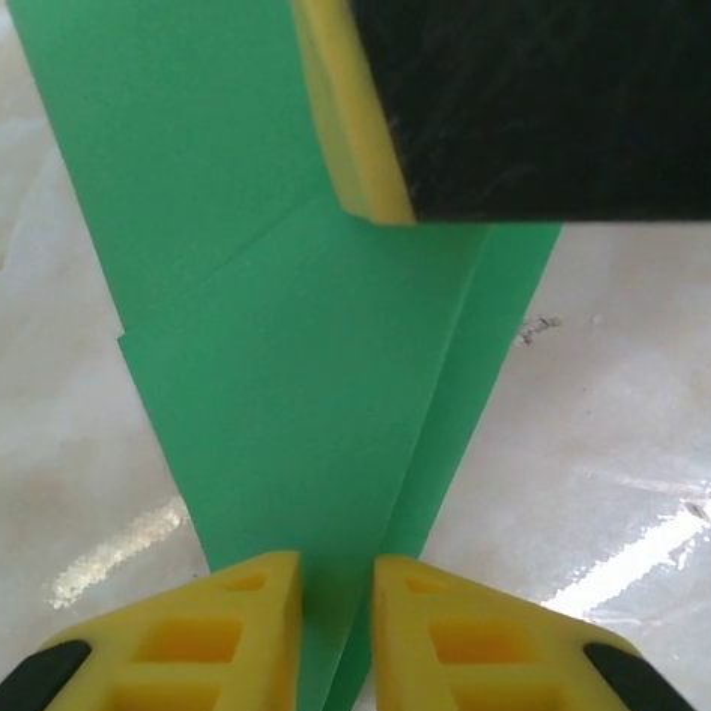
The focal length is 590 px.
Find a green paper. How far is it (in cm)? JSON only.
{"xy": [287, 376], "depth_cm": 10.7}
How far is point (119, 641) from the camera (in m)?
0.064
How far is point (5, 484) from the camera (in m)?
0.116
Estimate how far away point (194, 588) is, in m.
0.077
